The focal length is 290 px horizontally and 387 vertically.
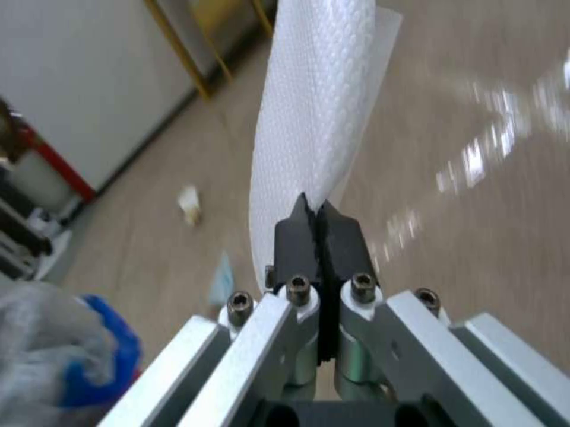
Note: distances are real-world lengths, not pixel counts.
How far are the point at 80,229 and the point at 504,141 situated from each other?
2.683m

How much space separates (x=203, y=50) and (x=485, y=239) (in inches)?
83.28

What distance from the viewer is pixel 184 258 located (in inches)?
39.20

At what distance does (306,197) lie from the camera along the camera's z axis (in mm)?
132

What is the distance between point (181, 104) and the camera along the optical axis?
2234mm

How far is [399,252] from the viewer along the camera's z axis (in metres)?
0.527

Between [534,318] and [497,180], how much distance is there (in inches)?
7.84

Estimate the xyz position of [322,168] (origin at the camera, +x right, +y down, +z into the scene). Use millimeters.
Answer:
(16, -15, 126)

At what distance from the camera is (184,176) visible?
148.1cm

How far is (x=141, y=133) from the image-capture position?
2.226 metres

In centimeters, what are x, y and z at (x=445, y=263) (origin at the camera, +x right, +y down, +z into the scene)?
(25.7, 6.2, 46.8)

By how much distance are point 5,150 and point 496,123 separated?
2.859 metres

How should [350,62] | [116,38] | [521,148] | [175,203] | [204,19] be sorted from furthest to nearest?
[116,38] → [204,19] → [175,203] → [521,148] → [350,62]

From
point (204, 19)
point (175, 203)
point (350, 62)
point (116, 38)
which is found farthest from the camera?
point (116, 38)

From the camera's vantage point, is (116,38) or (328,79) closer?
(328,79)

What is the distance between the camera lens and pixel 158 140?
7.591 ft

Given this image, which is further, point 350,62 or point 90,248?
point 90,248

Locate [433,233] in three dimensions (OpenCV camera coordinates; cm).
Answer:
(25.9, 2.8, 51.0)

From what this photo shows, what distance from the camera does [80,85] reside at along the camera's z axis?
79.25 inches

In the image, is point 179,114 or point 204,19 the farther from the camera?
point 179,114

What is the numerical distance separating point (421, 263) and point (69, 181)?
2.609 m

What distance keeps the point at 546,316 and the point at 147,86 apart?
2.367 metres

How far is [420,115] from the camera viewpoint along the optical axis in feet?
2.297
